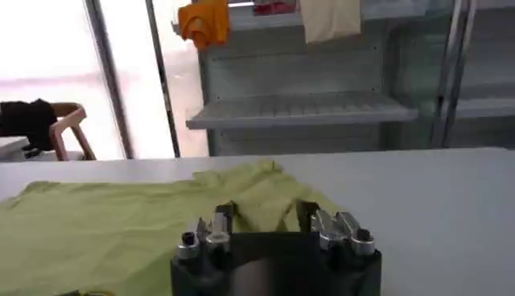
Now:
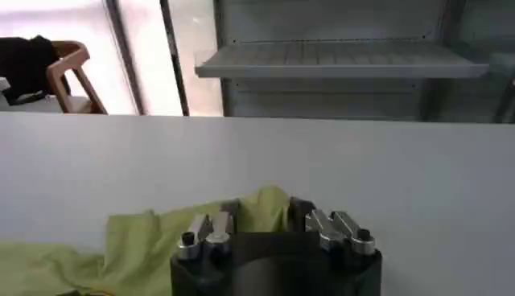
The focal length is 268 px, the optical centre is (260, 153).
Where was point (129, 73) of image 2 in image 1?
[121, 129]
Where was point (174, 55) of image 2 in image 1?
[169, 111]
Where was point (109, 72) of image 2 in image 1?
[101, 128]
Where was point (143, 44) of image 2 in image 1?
[136, 103]
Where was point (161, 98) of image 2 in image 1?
[150, 150]
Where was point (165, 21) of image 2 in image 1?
[162, 86]
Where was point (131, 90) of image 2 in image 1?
[122, 143]
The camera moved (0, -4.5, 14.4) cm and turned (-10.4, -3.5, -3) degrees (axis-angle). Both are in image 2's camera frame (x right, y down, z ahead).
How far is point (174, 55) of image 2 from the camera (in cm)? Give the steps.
In image 1: (169, 111)
Lens distortion: small
Corrected for the turn = (169, 111) rotated by (10.4, 3.5, 3) degrees = (187, 56)
Parallax in x = 187 - 174 = 13 px
Pixels from centre = 187 - 260 = -73 px
Depth = (focal length * move right - pixels from centre * move ahead) / parallax = (268 * 0 - (-73) * 14.4) / 13 = (0 - (-1051.2)) / 13 = 1051.2 / 13 = 80.9 cm
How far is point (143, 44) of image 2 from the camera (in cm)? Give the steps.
In image 1: (136, 103)
Lens distortion: small
Corrected for the turn = (136, 103) rotated by (10.4, 3.5, 3) degrees = (153, 46)
Parallax in x = 153 - 143 = 10 px
Pixels from centre = 153 - 260 = -107 px
Depth = (focal length * move right - pixels from centre * move ahead) / parallax = (268 * 0 - (-107) * 14.4) / 10 = (0 - (-1540.8)) / 10 = 1540.8 / 10 = 154.1 cm
